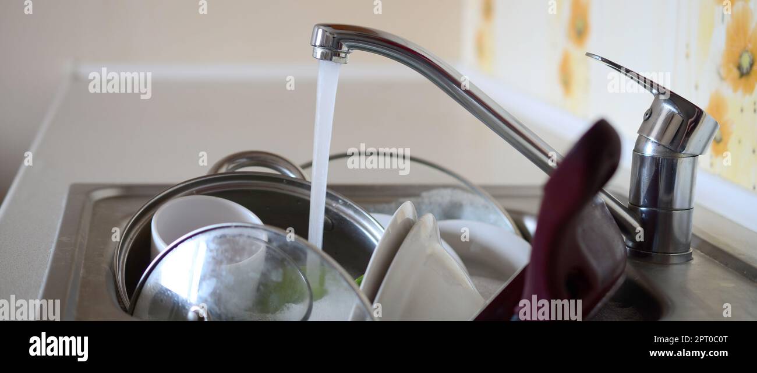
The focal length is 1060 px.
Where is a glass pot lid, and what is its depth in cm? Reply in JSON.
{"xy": [245, 280], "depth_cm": 78.6}
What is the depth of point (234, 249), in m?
0.793
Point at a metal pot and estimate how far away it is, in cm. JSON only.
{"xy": [261, 201], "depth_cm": 107.6}
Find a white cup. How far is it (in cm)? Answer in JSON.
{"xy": [193, 218], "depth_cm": 100.8}
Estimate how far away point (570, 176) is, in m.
0.643
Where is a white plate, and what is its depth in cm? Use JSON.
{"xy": [426, 280], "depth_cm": 84.6}
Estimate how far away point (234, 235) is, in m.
0.795
